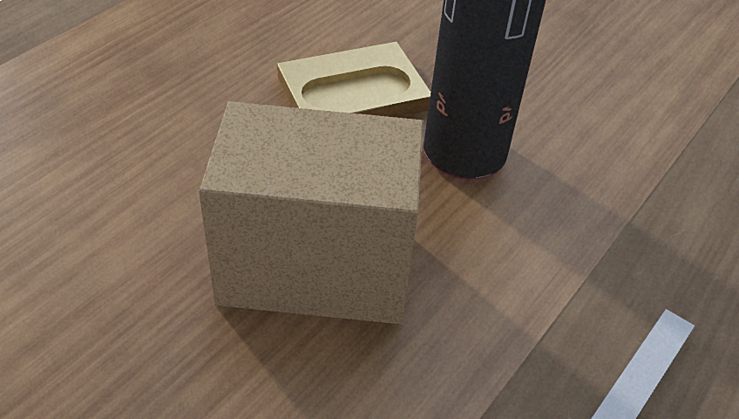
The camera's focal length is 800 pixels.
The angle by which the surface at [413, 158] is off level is 0°.
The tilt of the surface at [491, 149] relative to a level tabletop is 90°.
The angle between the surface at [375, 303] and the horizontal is 90°.
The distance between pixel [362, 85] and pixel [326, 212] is 8.0 inches.
